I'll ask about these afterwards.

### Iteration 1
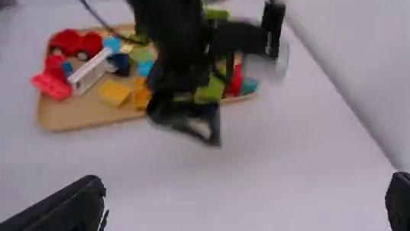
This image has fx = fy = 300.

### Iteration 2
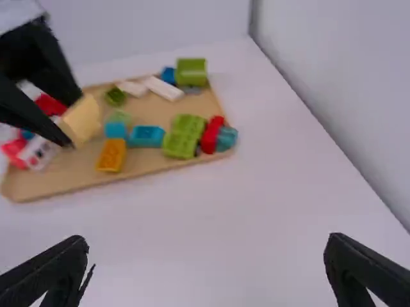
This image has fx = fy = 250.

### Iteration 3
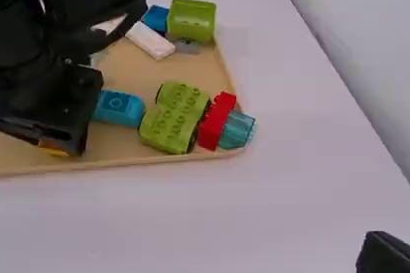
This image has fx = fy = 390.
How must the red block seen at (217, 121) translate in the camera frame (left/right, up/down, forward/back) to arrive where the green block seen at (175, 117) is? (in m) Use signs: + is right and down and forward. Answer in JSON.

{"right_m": -0.046, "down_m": -0.004, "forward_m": 0.012}

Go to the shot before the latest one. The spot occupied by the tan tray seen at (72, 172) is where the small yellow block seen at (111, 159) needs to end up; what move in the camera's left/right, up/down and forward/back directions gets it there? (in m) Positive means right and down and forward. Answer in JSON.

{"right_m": -0.070, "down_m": 0.021, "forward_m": 0.012}

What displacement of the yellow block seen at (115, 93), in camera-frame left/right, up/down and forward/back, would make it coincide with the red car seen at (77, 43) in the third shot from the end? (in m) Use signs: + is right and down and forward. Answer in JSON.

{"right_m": -0.103, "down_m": -0.092, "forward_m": 0.064}

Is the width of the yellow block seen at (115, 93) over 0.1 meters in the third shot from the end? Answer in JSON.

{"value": false}

